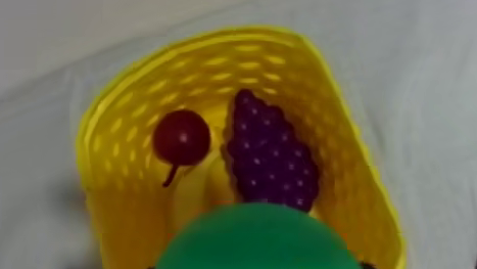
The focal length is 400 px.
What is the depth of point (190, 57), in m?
0.317
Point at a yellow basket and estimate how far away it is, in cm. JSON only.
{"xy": [110, 125], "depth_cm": 31.5}
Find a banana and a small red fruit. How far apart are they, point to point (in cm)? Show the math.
Banana: pixel (196, 191), depth ≈ 37.1 cm
Small red fruit: pixel (183, 136), depth ≈ 35.0 cm
Gap across the image ≈ 5.1 cm
Depth gap = 37.1 - 35.0 = 2.1 cm
Total distance = sqrt(gap across the image^2 + depth gap^2) = sqrt(5.1^2 + 2.1^2) = 5.5 cm
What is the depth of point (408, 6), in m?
0.390
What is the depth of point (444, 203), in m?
0.346
